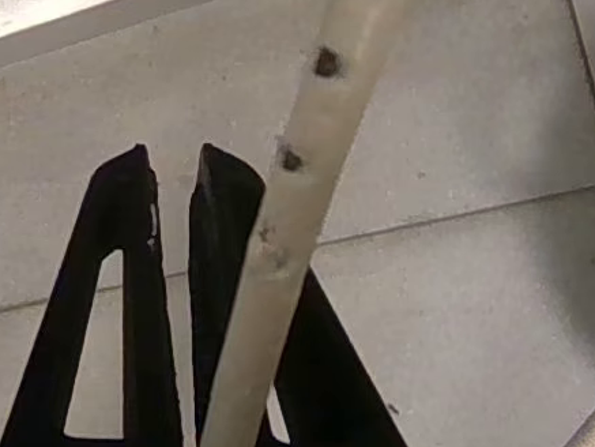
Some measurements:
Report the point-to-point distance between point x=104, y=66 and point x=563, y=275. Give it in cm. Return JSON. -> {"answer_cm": 44.7}
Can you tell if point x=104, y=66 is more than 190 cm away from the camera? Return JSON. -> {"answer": false}
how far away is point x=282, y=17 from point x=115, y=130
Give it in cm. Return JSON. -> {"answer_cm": 19.1}
